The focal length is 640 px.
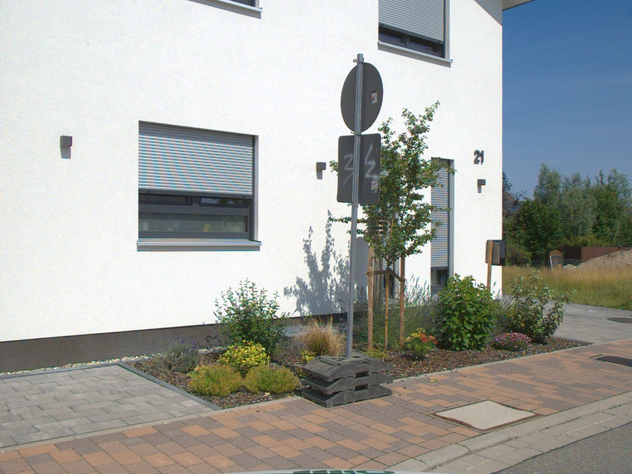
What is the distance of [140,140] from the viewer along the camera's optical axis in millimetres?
7490

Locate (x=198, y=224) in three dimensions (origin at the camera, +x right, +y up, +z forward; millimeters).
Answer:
(-1517, 149, 8197)

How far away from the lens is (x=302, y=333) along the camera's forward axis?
7845 mm

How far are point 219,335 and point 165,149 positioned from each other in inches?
90.5

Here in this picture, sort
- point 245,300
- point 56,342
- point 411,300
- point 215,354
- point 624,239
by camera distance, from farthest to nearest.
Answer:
1. point 624,239
2. point 411,300
3. point 245,300
4. point 215,354
5. point 56,342

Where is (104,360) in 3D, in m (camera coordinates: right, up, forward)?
(-2.40, -1.33, 7.22)

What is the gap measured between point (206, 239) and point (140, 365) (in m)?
1.84

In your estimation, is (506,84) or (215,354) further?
(506,84)

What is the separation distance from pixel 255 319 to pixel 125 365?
1484 mm

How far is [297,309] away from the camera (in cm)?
893

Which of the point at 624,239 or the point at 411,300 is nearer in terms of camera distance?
the point at 411,300

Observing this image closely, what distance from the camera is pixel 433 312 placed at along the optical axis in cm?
838

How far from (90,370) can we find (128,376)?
484mm

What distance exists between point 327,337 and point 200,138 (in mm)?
2893

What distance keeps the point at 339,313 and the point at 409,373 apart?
2.50 m

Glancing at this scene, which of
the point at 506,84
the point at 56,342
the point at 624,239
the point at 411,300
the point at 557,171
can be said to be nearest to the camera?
the point at 56,342

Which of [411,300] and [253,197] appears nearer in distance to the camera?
[253,197]

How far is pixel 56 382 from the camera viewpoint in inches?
250

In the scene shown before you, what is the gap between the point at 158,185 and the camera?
7.75 metres

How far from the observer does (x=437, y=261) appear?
1093 centimetres

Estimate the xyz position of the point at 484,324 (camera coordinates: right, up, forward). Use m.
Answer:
(2.19, -1.08, 8.36)

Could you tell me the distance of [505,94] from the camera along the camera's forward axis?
11.8 metres

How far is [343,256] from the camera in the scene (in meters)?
9.47
